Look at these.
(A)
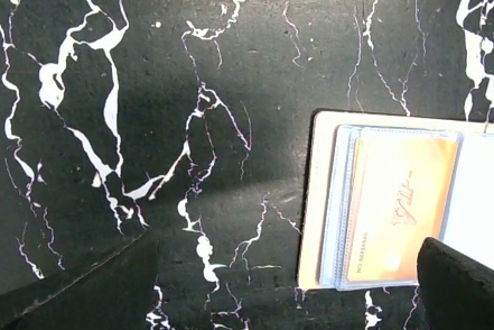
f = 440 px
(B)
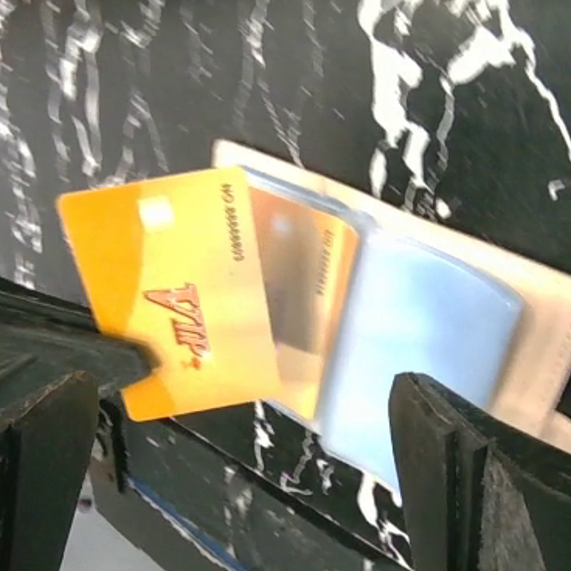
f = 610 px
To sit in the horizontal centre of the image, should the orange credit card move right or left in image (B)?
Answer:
Right
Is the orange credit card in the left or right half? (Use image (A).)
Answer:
Right
